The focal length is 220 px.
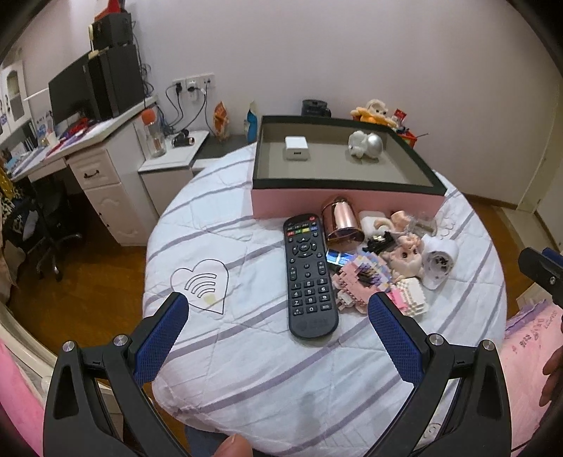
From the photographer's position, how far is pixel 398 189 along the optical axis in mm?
243

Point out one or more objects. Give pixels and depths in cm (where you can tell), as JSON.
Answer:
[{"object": "white-and-silver figurine", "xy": [366, 144], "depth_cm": 35.0}, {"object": "office chair", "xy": [46, 225]}, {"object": "white cylinder", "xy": [440, 262], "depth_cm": 19.4}, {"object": "black remote", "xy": [309, 278], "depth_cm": 20.5}, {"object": "white charger", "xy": [296, 148], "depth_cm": 35.6}, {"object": "copper cup", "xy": [343, 225], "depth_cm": 22.4}]

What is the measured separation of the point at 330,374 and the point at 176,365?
0.138 metres

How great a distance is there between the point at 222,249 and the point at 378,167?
0.313 metres

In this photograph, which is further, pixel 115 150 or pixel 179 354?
pixel 115 150

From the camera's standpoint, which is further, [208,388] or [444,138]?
[444,138]

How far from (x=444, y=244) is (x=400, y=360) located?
0.631ft

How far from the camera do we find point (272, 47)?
2.621ft

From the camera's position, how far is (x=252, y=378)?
15.1 cm

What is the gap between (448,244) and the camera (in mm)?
190

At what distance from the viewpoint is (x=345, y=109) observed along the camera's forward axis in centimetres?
104.8

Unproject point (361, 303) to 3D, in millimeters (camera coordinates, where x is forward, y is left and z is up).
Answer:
(186, -81, -69)

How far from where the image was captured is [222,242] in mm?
249

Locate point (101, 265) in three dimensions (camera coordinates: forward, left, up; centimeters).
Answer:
(103.4, 110.5, -21.6)

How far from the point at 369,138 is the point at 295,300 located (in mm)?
335

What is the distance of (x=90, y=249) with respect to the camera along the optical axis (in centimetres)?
111.2

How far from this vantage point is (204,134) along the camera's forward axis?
3.635 ft

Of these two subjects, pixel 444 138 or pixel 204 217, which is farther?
pixel 444 138
